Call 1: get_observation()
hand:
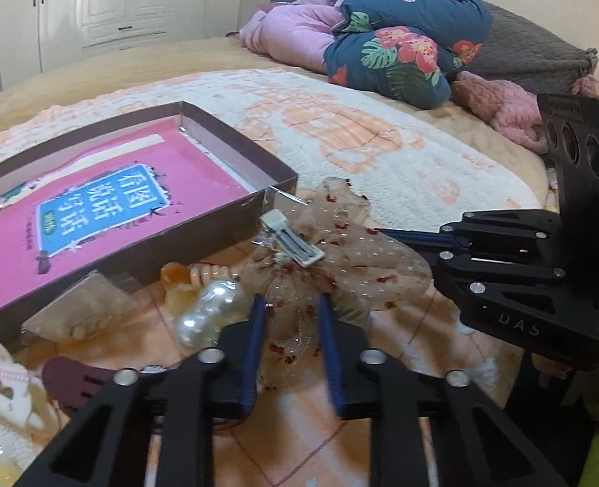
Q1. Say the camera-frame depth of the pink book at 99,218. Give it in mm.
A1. Its depth is about 185 mm.

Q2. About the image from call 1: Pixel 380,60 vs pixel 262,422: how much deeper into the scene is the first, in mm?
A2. Approximately 457 mm.

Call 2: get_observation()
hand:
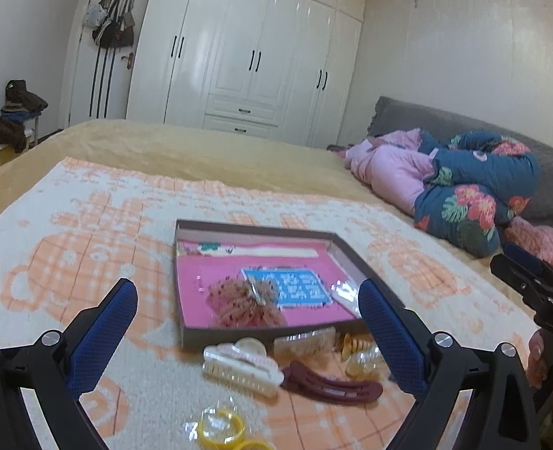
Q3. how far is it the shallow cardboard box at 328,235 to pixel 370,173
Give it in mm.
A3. Roughly 743 mm in a straight line.

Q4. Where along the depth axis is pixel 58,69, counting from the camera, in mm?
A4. 1901 mm, roughly.

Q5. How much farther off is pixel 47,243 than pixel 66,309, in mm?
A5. The gap is 67 mm.

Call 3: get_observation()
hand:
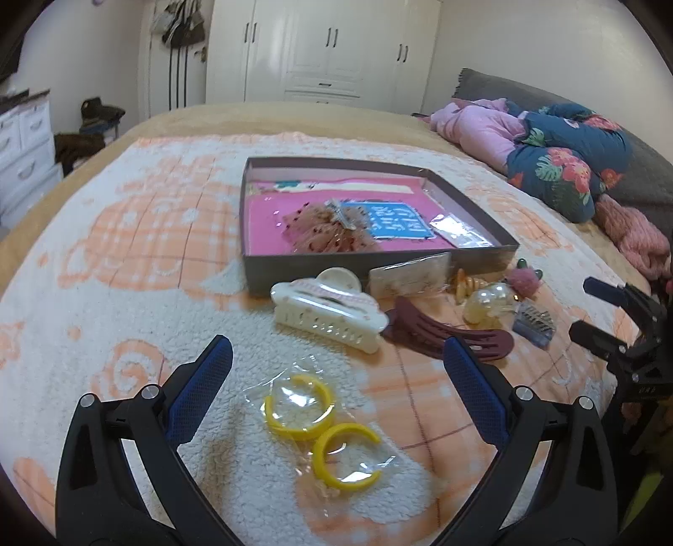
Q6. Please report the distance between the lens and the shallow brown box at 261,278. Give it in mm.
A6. Roughly 179 mm from the viewpoint.

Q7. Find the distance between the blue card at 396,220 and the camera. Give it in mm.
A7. About 309 mm.

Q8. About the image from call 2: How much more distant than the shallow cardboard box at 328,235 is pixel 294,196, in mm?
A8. Approximately 255 mm.

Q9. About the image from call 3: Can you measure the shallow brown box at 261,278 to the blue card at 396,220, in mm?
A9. Approximately 193 mm.

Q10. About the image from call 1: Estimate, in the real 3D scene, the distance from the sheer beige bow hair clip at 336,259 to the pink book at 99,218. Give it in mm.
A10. Just about 191 mm.

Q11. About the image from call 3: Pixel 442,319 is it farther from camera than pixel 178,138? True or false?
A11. False

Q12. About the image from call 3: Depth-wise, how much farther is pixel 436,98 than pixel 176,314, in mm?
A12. 2109 mm more distance.

